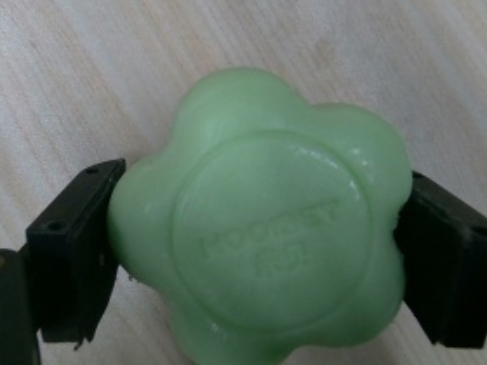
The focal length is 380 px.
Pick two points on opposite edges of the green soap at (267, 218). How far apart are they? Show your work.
True span ≈ 5.1 cm
Edges: (110, 207), (393, 227)
Apparent span = √((393 − 110)² + (227 − 207)²) = 284 px
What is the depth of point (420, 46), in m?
0.106
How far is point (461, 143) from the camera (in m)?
0.108
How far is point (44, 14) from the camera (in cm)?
10.4
